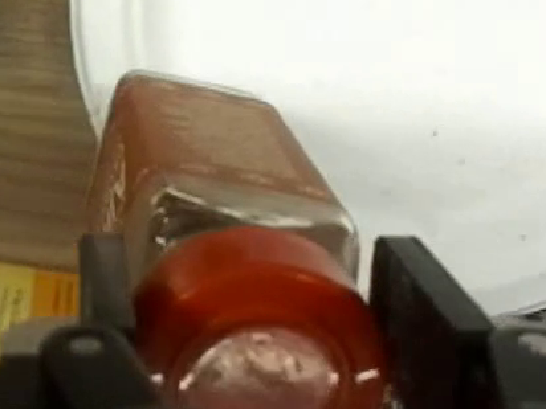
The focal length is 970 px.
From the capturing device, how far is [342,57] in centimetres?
31.5

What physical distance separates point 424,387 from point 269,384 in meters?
0.02

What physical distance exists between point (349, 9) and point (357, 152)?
4.8 centimetres

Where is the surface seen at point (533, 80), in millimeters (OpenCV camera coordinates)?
(80, -40, 327)

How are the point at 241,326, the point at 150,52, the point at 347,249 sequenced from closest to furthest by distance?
the point at 241,326, the point at 347,249, the point at 150,52

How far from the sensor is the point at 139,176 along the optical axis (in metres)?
0.19

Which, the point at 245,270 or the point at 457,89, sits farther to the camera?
the point at 457,89

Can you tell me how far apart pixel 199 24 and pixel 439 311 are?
0.18m

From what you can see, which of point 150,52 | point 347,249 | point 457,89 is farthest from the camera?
point 457,89

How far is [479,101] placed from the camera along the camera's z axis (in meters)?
0.33

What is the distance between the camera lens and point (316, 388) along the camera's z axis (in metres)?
0.16

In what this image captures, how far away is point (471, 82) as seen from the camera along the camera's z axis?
0.32 meters

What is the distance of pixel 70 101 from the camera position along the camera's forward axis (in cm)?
30.7

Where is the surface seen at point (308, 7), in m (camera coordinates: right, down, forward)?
(0.010, -0.061, 0.306)

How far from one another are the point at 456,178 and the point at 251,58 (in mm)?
80

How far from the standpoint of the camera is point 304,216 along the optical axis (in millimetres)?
178

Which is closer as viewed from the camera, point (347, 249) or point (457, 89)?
point (347, 249)

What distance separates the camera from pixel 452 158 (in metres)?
0.33

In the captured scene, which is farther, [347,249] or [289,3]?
[289,3]

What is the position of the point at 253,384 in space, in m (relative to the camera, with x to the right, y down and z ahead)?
(-0.003, 0.028, 0.156)

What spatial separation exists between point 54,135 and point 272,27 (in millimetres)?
77

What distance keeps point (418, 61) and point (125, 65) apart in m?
0.09

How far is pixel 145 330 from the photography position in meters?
0.15
